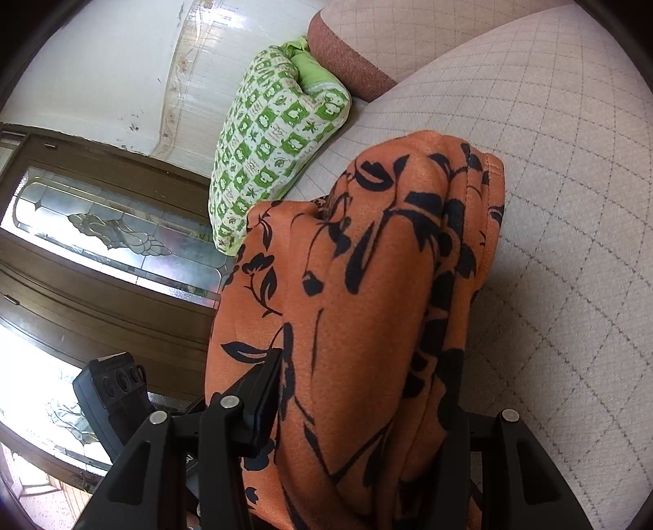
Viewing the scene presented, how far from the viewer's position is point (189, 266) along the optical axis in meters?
0.982

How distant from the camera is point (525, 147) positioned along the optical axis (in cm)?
12.9

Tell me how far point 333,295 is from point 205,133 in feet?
3.940

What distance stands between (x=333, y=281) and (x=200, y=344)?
1068 mm

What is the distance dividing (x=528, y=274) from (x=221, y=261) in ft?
3.765

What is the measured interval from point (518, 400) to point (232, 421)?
0.144 meters

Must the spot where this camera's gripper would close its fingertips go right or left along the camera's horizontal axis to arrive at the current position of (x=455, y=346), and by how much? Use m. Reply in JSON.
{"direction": "right", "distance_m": 0.037}

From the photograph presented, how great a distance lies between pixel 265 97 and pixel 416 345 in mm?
500

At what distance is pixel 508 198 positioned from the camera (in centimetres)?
14.0

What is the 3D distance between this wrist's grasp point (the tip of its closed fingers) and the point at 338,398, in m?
0.071

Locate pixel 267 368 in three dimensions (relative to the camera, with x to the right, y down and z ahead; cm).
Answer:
(-2.5, 3.3, 9.4)

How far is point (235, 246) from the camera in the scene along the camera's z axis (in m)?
0.640

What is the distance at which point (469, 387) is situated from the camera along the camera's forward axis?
132 millimetres

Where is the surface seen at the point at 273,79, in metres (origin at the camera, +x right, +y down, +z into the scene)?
(-0.113, -0.405, 0.358)

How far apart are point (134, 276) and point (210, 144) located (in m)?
0.686

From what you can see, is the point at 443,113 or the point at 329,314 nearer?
the point at 329,314

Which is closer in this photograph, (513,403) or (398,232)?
(398,232)

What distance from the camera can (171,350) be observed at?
86.6 centimetres

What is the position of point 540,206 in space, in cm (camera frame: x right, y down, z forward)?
(13.9, -5.3, 11.7)

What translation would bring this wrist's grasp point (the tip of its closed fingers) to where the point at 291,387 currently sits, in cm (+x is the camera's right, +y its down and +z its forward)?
(-1.2, -0.8, -6.3)

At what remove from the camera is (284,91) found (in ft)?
1.124

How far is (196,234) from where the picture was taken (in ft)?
3.343

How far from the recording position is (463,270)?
0.073 m

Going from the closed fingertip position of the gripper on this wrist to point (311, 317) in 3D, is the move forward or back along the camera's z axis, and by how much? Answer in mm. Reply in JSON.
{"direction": "back", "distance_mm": 60}

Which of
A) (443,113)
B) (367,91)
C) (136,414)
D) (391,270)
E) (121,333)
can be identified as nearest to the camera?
(391,270)

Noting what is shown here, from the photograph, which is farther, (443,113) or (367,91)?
(367,91)

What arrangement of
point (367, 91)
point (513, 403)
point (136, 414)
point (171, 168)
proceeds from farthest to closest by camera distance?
point (171, 168) > point (367, 91) > point (136, 414) > point (513, 403)
